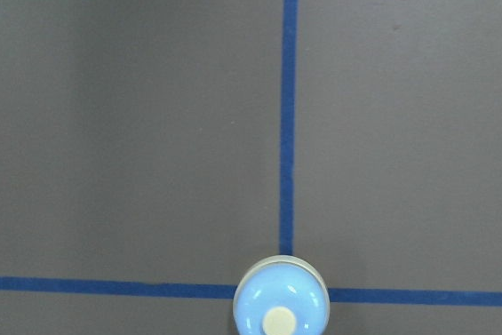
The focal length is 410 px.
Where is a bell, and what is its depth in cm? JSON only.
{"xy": [281, 308], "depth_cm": 24.2}
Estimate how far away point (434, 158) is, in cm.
27.9
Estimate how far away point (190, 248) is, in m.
0.287
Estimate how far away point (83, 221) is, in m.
0.292
